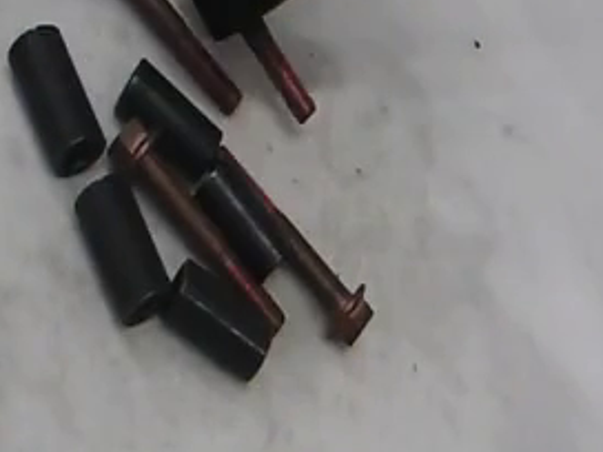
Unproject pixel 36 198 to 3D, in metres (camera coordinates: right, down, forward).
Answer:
(-0.066, -0.007, 0.291)

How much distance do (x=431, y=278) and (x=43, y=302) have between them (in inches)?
5.36

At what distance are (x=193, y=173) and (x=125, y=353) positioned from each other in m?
0.057

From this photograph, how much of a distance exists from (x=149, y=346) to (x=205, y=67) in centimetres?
9.2

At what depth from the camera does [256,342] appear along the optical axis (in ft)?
0.954

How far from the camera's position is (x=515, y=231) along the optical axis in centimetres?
40.6

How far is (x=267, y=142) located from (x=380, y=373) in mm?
80

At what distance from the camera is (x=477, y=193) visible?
0.402 m

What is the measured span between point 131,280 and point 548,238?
19.4 cm

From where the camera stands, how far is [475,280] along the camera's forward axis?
0.378 metres

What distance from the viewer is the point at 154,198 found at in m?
0.307

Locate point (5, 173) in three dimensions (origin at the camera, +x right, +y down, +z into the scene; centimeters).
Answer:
(-7.3, -1.3, 28.9)

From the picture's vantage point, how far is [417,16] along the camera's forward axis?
0.433 meters

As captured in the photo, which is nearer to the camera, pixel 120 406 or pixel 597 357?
pixel 120 406

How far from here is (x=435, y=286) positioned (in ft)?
1.197

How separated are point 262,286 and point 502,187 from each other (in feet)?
0.439

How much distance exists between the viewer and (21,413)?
0.860 ft

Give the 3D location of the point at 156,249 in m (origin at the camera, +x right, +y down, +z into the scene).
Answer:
(-0.038, 0.006, 0.301)

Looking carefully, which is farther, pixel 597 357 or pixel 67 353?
pixel 597 357

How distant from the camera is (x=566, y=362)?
0.385 meters
